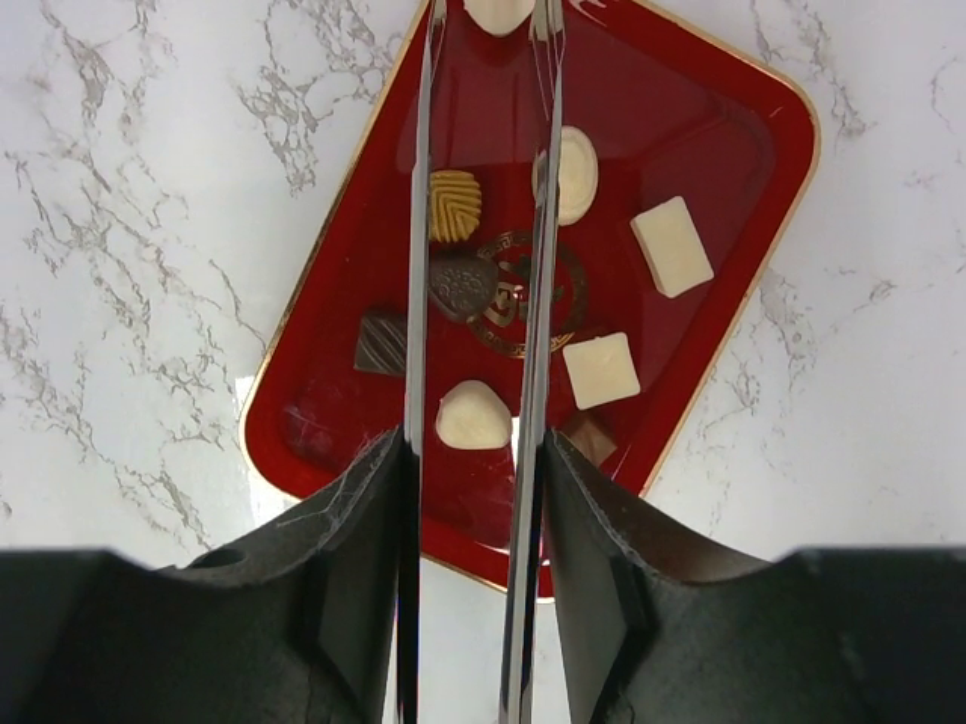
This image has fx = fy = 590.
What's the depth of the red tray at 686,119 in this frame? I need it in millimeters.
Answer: 247 millimeters
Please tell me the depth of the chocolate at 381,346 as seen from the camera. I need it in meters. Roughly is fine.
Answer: 0.24 meters
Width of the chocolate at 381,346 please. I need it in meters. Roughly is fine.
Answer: 0.02 meters
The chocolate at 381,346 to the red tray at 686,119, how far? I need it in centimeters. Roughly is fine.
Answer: 16 centimeters
